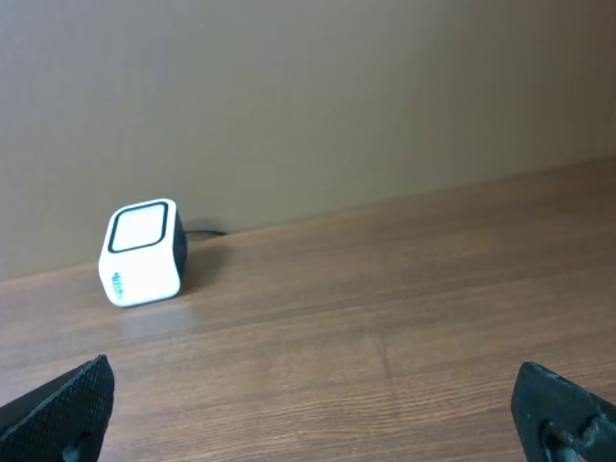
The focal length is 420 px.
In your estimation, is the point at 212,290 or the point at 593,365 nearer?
the point at 593,365

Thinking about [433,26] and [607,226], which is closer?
[607,226]

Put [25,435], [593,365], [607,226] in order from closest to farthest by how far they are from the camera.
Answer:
1. [25,435]
2. [593,365]
3. [607,226]

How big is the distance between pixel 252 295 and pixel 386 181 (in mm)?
277

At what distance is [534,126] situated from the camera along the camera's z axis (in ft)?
1.99

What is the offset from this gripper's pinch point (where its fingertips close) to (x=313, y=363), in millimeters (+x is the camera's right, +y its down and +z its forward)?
(4, 80, 265)

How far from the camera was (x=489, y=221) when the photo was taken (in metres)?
0.53

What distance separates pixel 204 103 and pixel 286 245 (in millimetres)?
221

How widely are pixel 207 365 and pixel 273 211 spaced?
29.3 cm

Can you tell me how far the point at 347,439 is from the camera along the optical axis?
0.946 feet

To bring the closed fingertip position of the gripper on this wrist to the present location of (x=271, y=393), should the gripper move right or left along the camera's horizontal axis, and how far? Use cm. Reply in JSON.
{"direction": "left", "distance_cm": 3.1}

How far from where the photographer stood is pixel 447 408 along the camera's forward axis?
29.5cm

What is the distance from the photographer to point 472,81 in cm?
57.2

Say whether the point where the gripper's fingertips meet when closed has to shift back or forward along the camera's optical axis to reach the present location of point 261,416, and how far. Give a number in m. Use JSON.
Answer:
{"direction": "forward", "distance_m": 0.224}

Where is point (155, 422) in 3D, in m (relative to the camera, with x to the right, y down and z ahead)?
(-0.122, 0.154, 0.334)

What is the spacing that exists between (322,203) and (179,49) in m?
0.28

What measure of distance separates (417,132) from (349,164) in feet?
0.35

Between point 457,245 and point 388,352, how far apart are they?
0.639 feet

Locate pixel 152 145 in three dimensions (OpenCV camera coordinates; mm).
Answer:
(-215, -118, 575)

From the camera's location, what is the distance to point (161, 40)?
1.708 ft

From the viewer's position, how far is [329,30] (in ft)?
1.74

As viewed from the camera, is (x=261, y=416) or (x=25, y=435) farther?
(x=261, y=416)

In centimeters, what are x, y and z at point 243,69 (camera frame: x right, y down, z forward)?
(-8.4, -21.0, 54.3)

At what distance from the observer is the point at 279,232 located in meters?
0.61

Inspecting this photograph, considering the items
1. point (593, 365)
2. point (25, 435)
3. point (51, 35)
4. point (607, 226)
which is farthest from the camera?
point (51, 35)

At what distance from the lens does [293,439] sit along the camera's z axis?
0.30 meters

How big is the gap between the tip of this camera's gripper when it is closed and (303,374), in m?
0.27
